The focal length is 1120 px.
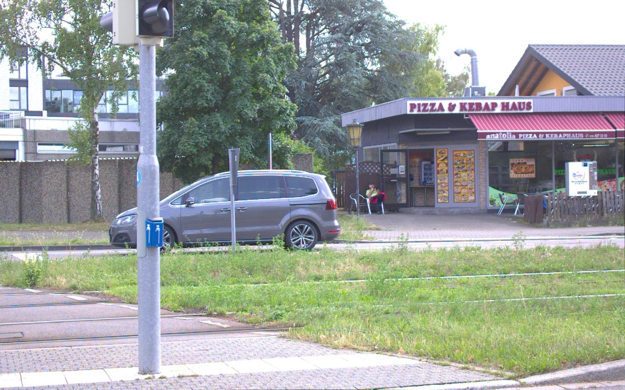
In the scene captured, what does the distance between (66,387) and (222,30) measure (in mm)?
26326

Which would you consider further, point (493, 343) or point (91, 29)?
point (91, 29)

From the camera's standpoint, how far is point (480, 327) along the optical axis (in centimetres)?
958

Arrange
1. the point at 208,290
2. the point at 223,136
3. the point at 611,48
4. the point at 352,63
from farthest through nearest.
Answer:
the point at 352,63 > the point at 611,48 > the point at 223,136 > the point at 208,290

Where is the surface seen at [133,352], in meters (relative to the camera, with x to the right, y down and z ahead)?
(-1.48, 1.35, 9.34)

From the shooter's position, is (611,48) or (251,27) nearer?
(251,27)

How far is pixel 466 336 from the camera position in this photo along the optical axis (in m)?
9.12

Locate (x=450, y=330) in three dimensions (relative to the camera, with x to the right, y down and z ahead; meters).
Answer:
(1.20, 1.20, 9.61)

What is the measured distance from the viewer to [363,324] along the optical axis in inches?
399

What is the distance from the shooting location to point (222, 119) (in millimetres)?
33053

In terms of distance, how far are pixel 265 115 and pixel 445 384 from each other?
25.8m

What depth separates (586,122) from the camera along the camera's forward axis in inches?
1459

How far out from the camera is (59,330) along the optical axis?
10.8 metres

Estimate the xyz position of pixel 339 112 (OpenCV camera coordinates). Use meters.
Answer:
(1.62, -4.41, 62.67)

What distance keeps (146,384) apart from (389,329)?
2955mm

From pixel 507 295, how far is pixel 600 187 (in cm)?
2105

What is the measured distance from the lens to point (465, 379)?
7848 millimetres

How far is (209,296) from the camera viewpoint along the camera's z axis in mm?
12841

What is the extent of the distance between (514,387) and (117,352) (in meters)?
3.46

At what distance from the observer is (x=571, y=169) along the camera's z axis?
1520 inches

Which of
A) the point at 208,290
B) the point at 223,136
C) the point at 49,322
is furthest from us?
the point at 223,136

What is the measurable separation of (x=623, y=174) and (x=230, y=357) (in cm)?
3213

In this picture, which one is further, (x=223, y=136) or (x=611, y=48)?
(x=611, y=48)
